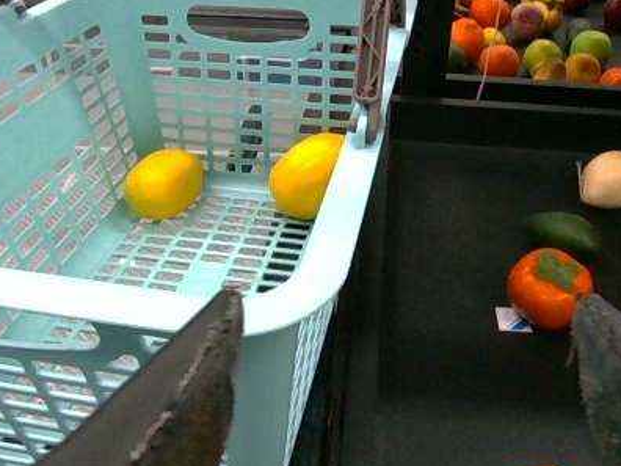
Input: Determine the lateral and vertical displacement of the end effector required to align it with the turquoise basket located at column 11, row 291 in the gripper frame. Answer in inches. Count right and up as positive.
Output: (-4.6, -2.4)
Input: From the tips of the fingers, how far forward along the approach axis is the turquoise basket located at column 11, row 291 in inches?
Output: 3.1
